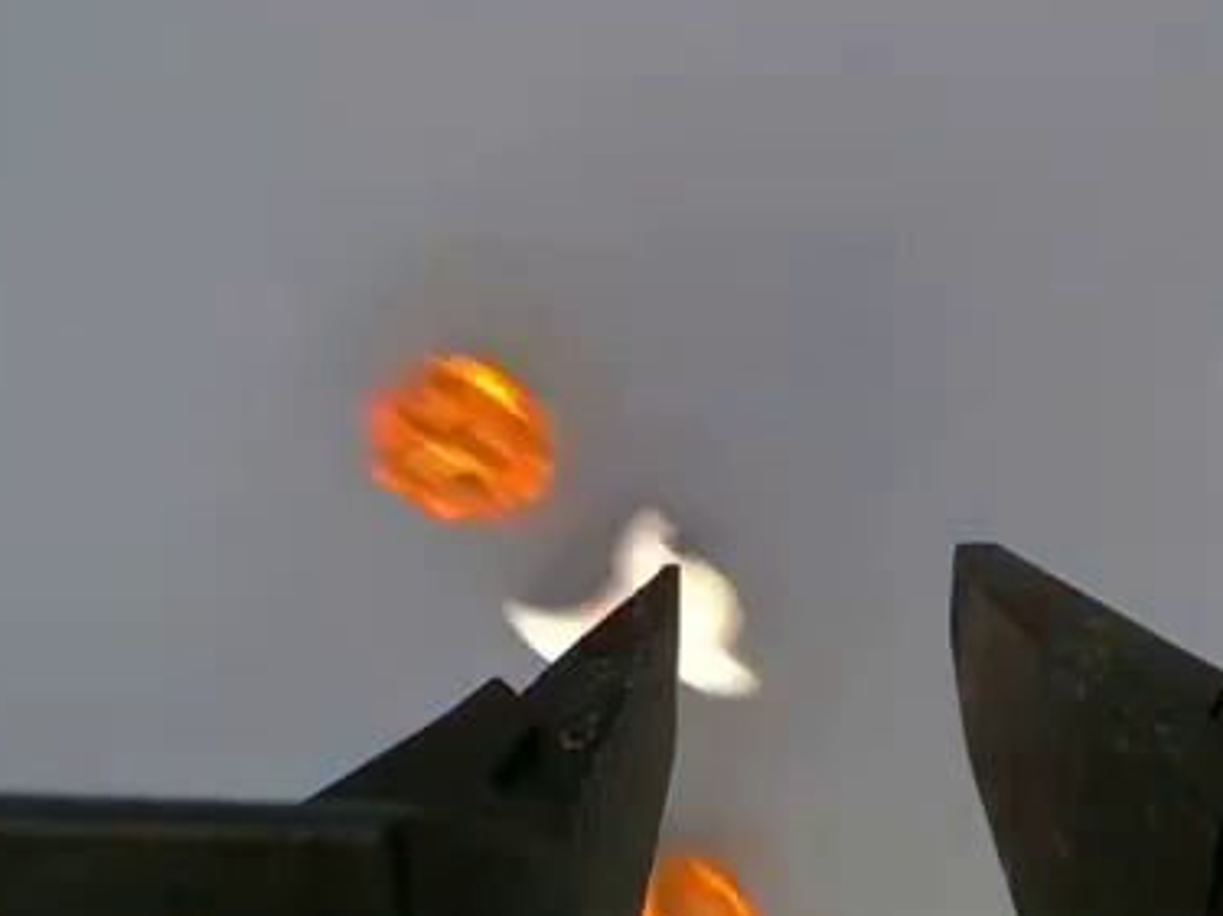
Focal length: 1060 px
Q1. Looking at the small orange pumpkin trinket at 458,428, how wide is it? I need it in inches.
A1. ~1.0 inches

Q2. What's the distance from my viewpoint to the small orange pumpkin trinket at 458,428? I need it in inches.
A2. ~5.9 inches

